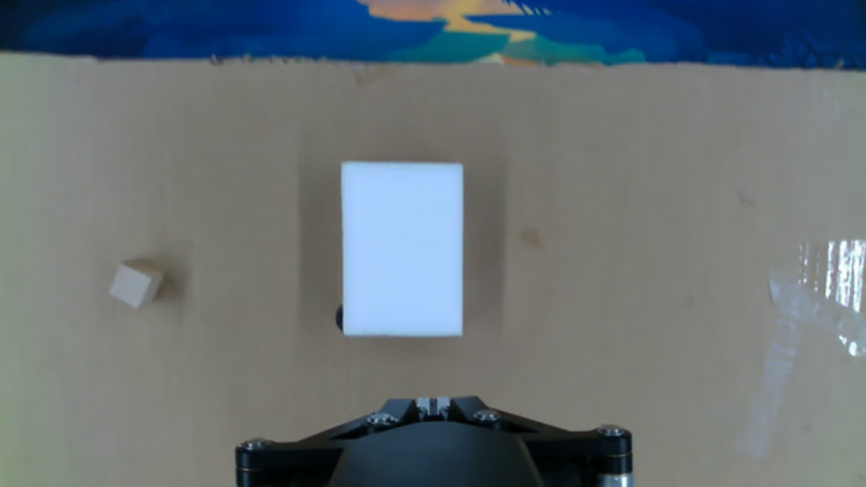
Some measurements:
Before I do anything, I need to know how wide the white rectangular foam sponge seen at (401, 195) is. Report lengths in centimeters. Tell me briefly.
Measured across, the white rectangular foam sponge seen at (401, 195) comes to 6.8 centimeters.
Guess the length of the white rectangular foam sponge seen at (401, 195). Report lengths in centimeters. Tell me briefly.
At full length, the white rectangular foam sponge seen at (401, 195) measures close to 9.9 centimeters.
